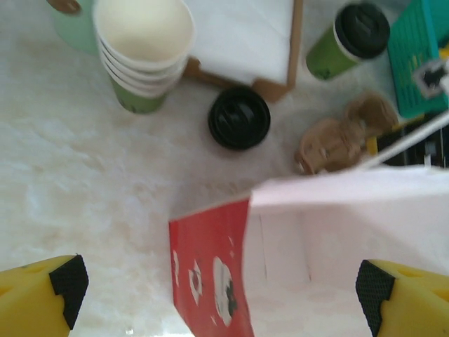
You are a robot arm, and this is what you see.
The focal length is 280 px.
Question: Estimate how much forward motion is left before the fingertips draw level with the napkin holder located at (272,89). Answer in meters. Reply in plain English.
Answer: The fingertips would draw even with the napkin holder located at (272,89) after a forward move of 0.358 meters.

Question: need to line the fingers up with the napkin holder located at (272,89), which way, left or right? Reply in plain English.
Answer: Relative to the end effector, the napkin holder located at (272,89) falls on the right.

